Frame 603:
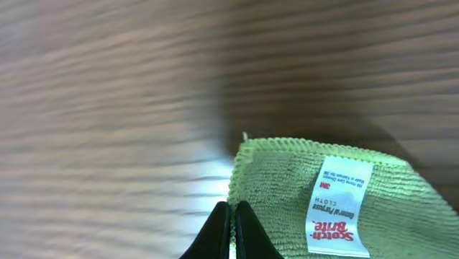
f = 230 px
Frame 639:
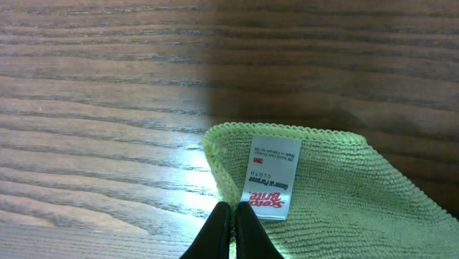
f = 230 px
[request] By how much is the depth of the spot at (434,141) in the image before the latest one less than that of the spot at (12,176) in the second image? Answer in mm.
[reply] 37 millimeters.
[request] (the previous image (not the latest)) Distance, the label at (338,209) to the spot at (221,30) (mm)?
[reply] 99 millimeters.
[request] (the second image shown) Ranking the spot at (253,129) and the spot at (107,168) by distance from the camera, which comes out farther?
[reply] The spot at (107,168).
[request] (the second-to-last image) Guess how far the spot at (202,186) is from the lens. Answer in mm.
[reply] 129 millimeters.
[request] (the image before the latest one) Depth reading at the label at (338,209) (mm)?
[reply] 106 millimeters.
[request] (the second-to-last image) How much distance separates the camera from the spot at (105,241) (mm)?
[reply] 154 millimeters.
